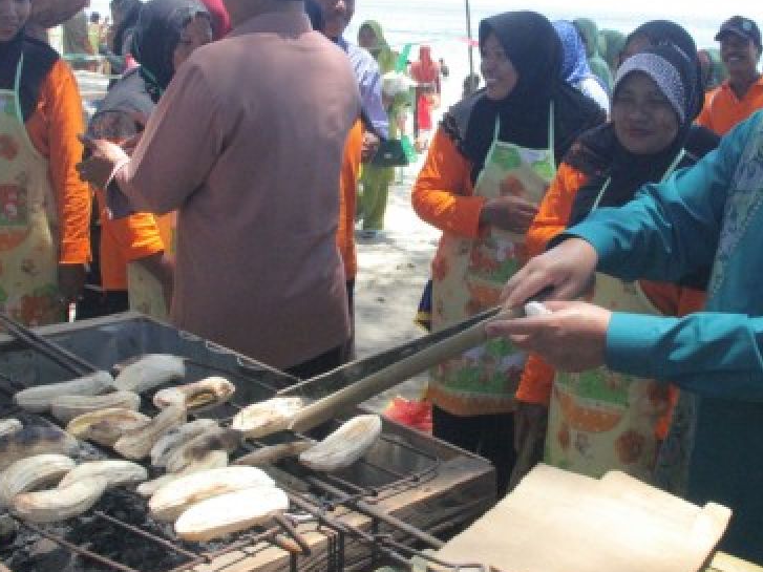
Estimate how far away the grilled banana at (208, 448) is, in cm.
203.7
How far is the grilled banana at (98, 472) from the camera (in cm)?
195.7
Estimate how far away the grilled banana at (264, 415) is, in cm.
215.0
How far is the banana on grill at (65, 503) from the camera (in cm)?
182.6
